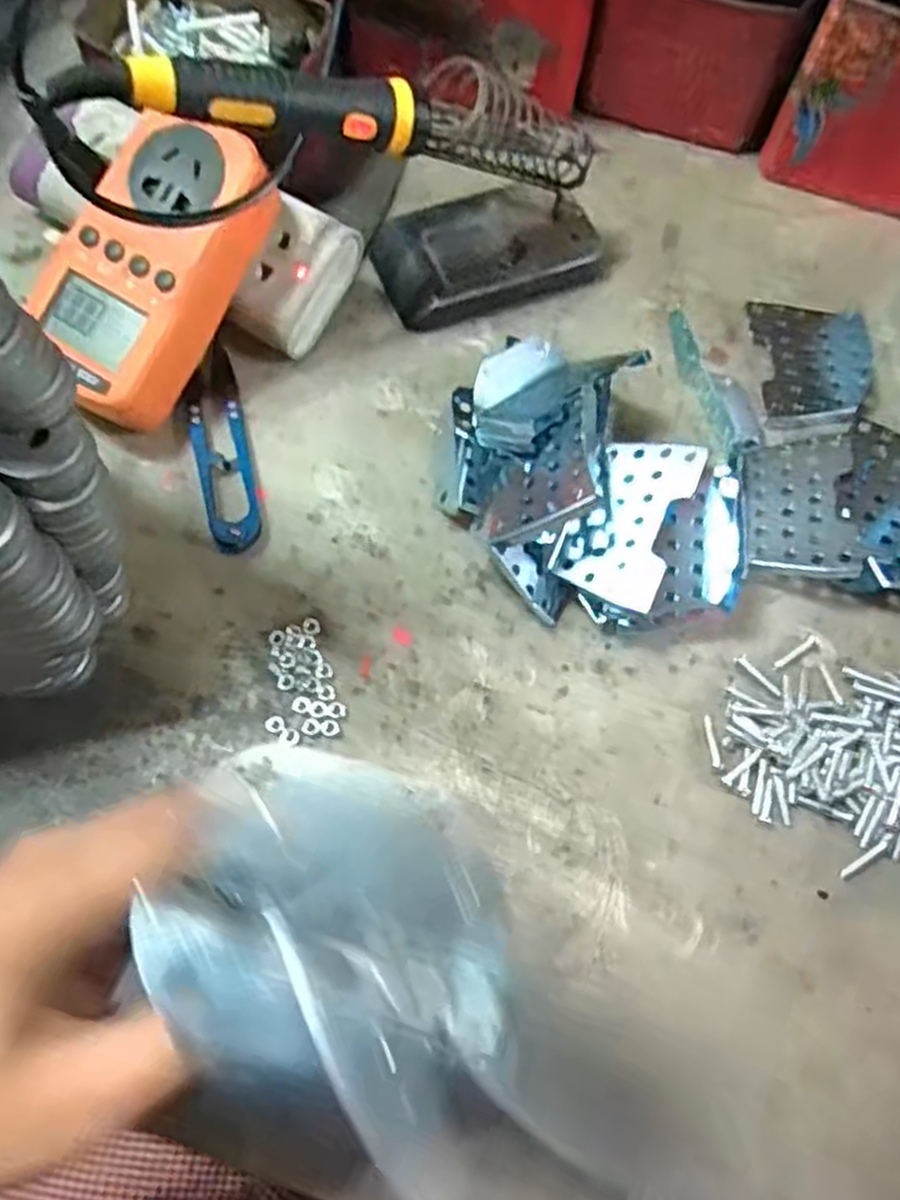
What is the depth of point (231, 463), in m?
0.349
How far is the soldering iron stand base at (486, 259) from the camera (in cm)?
39.3
